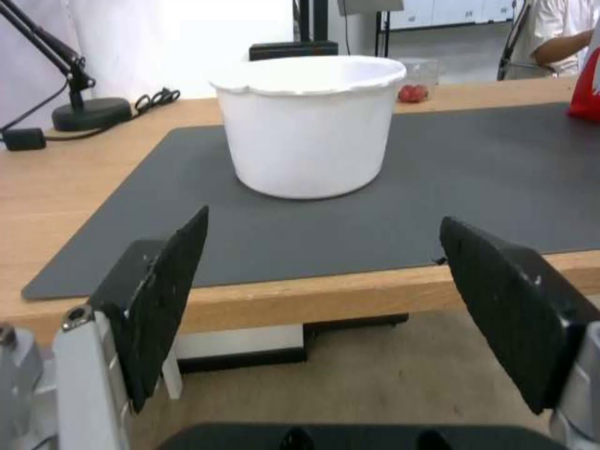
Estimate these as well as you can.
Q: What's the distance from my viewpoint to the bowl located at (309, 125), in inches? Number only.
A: 11.3
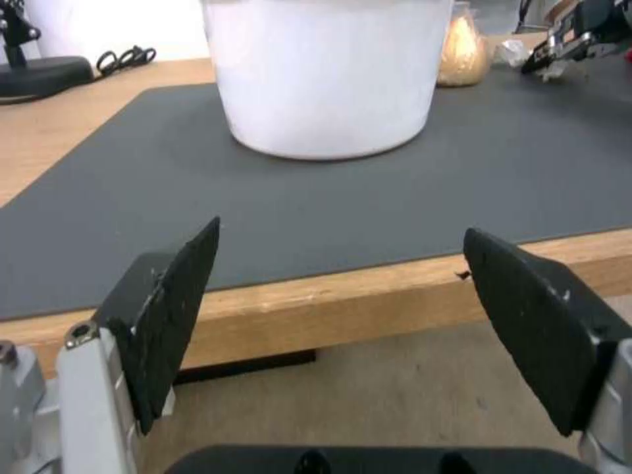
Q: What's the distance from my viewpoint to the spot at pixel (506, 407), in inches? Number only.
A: 37.4
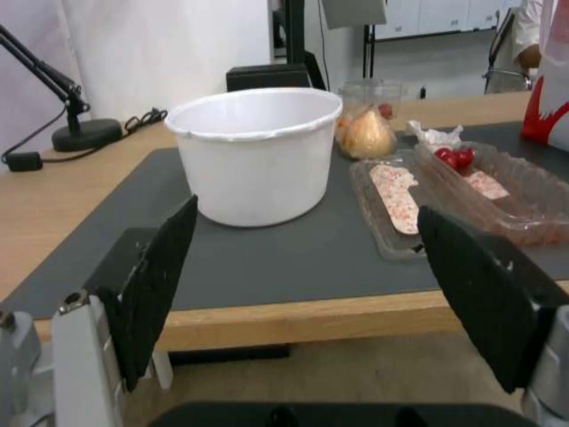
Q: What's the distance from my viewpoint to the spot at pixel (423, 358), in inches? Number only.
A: 44.7
